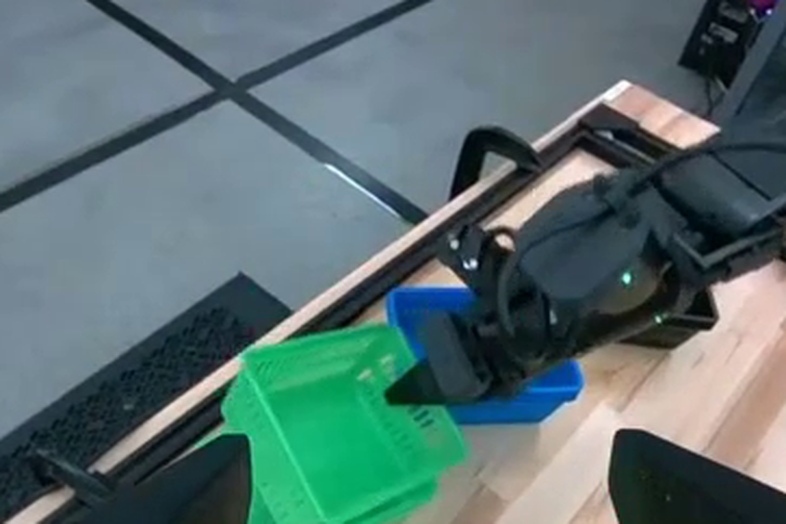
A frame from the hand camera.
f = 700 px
How far does the hand have to reach forward to get level with the green basket seen at [347, 451]?
a) 15.1 in
b) 26.6 in
a)
Relative to the gripper, how far over to the left or right is the green basket seen at [347, 451]?
a) left: 1.0 in
b) right: 1.0 in
a)
